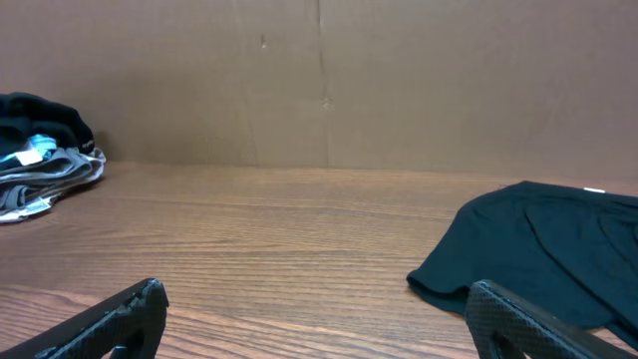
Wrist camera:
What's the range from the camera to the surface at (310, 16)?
It's roughly 52.8 centimetres from the lens.

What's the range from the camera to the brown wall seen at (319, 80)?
It's roughly 57.3 centimetres from the lens.

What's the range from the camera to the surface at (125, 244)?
It's roughly 44.4 centimetres from the lens.

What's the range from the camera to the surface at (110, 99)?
It's roughly 67.0 centimetres from the lens.

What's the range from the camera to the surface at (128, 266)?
It's roughly 40.1 centimetres from the lens.

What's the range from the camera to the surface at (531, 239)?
It's roughly 39.9 centimetres from the lens.

